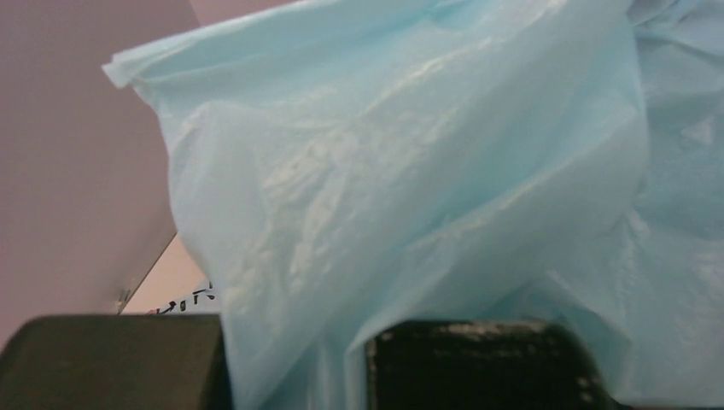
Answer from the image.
What's the distance to pixel (131, 122) from the camera position in millimeters? 703
How much distance separates the camera from pixel (75, 240) in millimeters? 633
Quick sanity check: pixel (166, 225) more than 600 millimetres out from the camera? True or false? true
